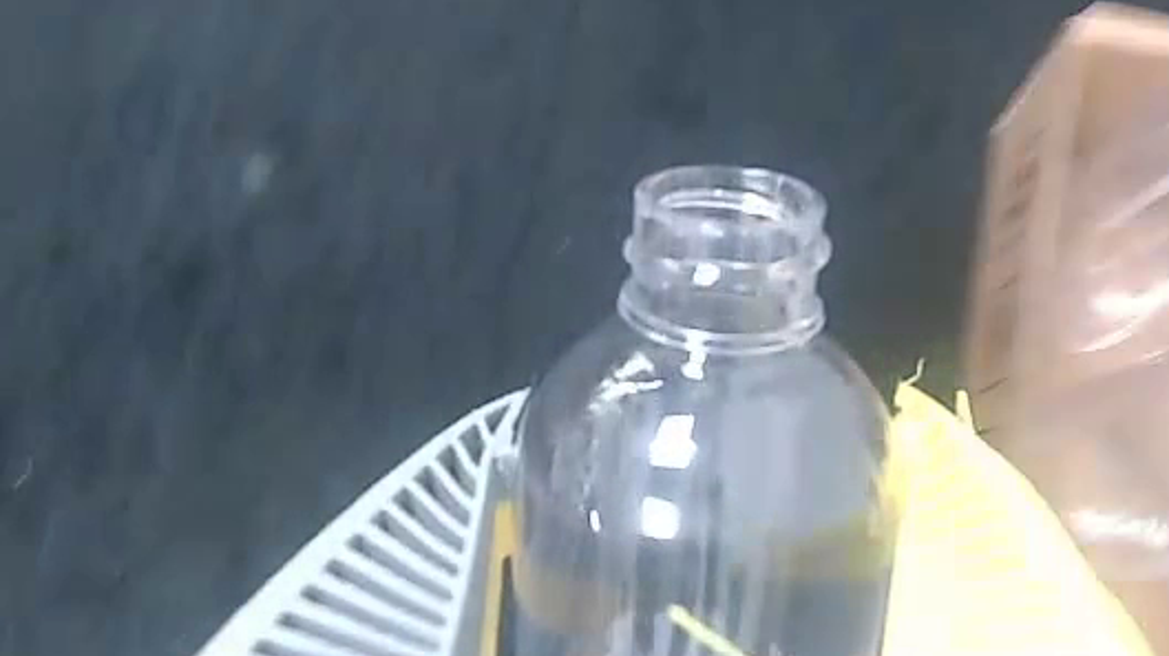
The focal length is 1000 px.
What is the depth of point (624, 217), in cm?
24.8
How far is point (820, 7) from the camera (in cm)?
26.1
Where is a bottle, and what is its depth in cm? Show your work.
Location: (703, 517)
Endpoints: (518, 498), (887, 498)
Size in pixels = 887 - 518 = 369 px
True size ≈ 4.0 cm
Depth = focal length · true size / size in pixels = 1000 · 4.0 / 369 = 10.8 cm
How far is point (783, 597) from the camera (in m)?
0.103
